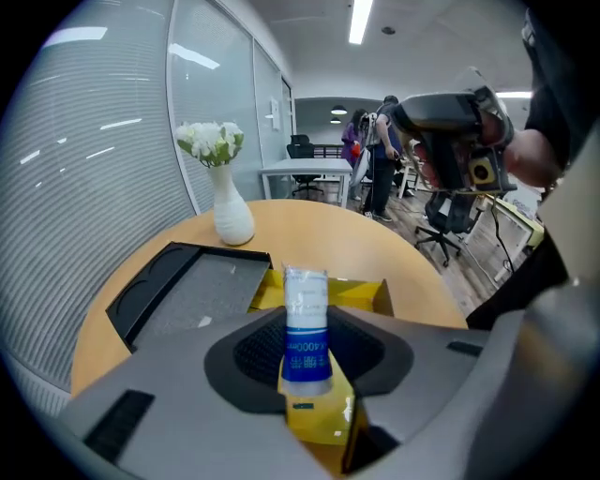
**Question:** Locate the blue label and estimate the distance from the camera (mm).
**Answer:** (307, 331), 91 mm

